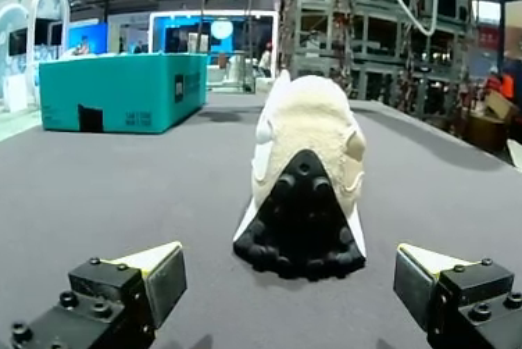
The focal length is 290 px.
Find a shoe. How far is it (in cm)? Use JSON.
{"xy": [300, 228], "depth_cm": 16.7}
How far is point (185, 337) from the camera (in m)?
0.118
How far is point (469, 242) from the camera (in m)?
0.215
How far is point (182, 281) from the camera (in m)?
0.100
